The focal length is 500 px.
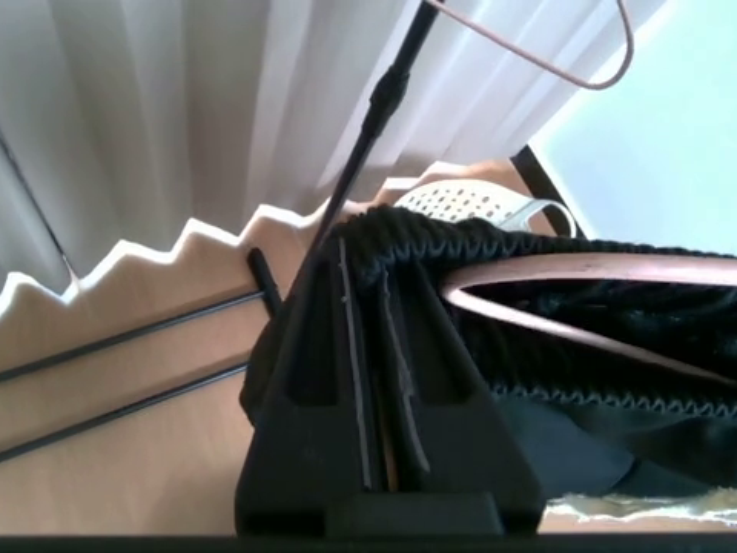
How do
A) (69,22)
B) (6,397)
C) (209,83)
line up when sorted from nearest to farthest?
(69,22) → (209,83) → (6,397)

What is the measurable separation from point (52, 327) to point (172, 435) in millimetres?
383

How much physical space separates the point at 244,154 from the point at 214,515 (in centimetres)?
76.2

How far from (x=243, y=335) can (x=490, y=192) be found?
70.8 cm

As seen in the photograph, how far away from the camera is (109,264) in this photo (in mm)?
1201

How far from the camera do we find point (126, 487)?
3.292 feet

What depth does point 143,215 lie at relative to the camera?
1.048 m

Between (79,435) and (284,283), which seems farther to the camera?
(284,283)

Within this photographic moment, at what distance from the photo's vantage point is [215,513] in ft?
3.388

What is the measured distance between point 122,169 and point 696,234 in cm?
142.8

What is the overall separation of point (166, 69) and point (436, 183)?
2.384ft

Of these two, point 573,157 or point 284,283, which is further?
point 573,157

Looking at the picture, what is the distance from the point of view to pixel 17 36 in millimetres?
590

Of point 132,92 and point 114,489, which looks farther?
point 114,489

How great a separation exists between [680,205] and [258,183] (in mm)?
1132

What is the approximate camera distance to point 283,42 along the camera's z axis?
2.514 ft

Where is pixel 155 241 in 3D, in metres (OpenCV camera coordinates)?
(-0.514, -0.084, 1.160)

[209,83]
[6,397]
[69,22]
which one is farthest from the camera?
[6,397]

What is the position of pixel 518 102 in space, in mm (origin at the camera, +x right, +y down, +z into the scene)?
(339, -401, 1180)

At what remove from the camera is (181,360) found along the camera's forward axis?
3.821 ft

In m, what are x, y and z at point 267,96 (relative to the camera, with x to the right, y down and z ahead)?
(-0.178, -0.317, 0.860)

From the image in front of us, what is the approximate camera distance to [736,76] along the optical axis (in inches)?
48.27

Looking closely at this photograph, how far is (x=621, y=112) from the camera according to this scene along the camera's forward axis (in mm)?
1495
